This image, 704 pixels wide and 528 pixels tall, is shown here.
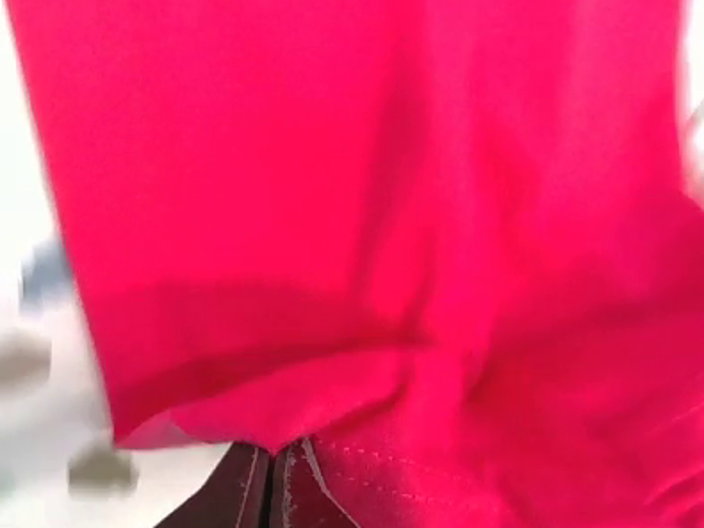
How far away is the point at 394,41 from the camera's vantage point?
19.7 cm

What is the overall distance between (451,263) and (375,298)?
25 mm

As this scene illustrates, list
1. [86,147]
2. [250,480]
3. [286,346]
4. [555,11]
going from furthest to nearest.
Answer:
[555,11] > [286,346] > [86,147] > [250,480]

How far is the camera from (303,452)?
0.414 feet

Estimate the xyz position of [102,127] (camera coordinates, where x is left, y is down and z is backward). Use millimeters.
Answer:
(60, -32, -166)

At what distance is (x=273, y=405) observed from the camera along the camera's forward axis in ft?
0.586

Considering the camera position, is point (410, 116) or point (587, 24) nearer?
point (410, 116)

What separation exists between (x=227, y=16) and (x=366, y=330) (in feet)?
0.304

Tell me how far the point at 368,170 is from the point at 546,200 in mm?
61

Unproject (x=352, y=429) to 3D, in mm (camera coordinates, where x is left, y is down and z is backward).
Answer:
(0, 44, -182)

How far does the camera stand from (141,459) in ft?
0.617

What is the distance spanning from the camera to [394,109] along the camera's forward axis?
200mm

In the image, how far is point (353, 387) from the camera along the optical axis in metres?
0.184

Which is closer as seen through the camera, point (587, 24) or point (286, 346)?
point (286, 346)

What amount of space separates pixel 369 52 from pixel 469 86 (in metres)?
0.032

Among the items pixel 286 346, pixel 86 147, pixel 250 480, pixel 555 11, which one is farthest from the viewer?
pixel 555 11

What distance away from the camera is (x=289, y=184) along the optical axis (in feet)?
0.631

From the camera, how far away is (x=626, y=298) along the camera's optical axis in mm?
225

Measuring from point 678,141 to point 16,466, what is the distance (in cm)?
23.9

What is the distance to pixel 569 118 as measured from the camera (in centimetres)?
22.6

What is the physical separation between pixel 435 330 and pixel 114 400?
0.094 metres

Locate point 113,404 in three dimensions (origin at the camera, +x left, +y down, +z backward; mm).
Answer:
(64, 37, -180)
